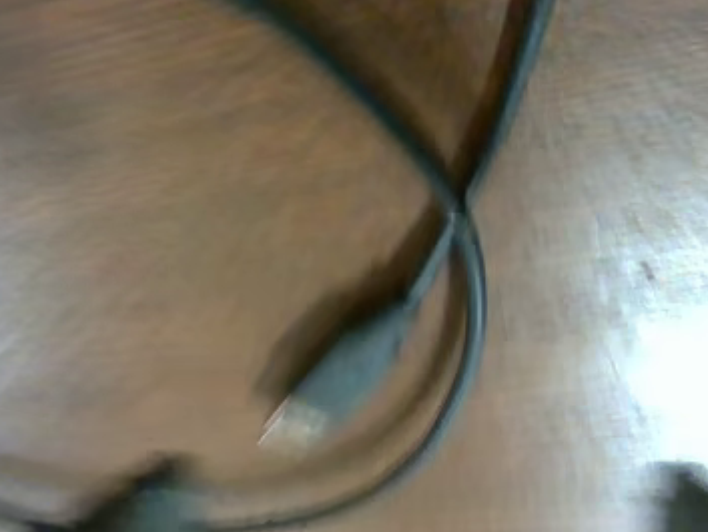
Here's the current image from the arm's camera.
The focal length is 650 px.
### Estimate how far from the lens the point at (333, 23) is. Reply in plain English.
11.6 cm.

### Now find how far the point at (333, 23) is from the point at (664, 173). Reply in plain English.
Estimated: 7.1 cm.

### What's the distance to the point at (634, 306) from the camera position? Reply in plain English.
That's 14.3 cm.

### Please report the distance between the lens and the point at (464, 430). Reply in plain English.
I'd estimate 17.1 cm.

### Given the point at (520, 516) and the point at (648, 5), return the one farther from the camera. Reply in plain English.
Probably the point at (520, 516).

